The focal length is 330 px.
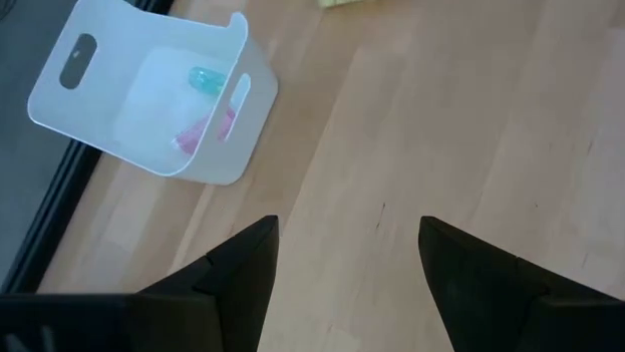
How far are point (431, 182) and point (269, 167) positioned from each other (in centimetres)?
14.4

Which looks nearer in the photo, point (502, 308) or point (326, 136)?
point (502, 308)

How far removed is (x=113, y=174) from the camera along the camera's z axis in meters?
0.36

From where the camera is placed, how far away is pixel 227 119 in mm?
265

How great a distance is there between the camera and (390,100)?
287 millimetres

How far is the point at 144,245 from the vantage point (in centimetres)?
32.5

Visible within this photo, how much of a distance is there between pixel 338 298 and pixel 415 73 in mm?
204

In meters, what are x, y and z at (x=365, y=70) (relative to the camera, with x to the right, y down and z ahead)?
(0.049, -0.098, 0.301)

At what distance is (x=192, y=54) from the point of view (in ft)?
1.16

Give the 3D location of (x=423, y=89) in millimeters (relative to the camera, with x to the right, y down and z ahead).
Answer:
(97, -75, 281)

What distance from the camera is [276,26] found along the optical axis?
1.118 feet

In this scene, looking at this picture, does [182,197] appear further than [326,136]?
Yes

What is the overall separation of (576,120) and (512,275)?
24.6 cm

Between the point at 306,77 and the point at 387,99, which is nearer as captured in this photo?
the point at 387,99

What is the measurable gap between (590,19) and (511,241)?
191 mm

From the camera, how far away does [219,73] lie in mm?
338

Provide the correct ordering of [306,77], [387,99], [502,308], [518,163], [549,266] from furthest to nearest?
[306,77]
[387,99]
[518,163]
[549,266]
[502,308]

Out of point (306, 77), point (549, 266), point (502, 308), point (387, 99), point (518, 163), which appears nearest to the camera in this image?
point (502, 308)

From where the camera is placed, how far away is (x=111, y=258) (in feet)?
1.09

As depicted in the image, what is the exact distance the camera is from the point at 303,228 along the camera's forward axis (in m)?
0.28

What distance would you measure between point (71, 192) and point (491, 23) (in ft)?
1.48

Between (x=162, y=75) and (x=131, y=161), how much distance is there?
6.04 inches

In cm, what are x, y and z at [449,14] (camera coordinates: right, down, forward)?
(12.4, -14.6, 29.0)
